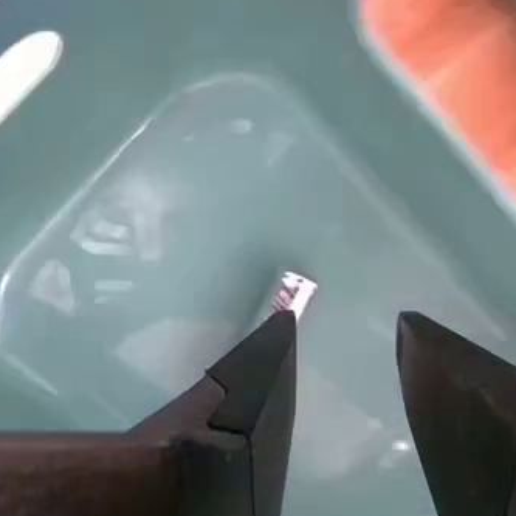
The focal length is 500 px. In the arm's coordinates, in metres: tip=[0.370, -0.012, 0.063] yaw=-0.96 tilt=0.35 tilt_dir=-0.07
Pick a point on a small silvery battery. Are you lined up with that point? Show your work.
Small silvery battery: pixel (293, 293)
Going straight down, the gripper lands at: (296, 303)
Error right in the image ≈ 0.000 m
Error up in the image ≈ 0.003 m
Image right, in the arm's axes = (cos(yaw), sin(yaw)) = (cos(-0.96), sin(-0.96)) = (0.574, -0.819)
Image up, in the arm's axes = (-sin(yaw), cos(yaw)) = (0.819, 0.574)
Move = error right × image right + error up × image up = 0.000 × (0.574, -0.819) + 0.003 × (0.819, 0.574) = (0.002, 0.002) m
Target = tip + move = (0.370, -0.012) + (0.002, 0.002) = (0.372, -0.010) m
Distance to move = √(0.002² + 0.002²) = 0.003 m
Lined up (within 0.02 m)? 0.003 < 0.02, so yes
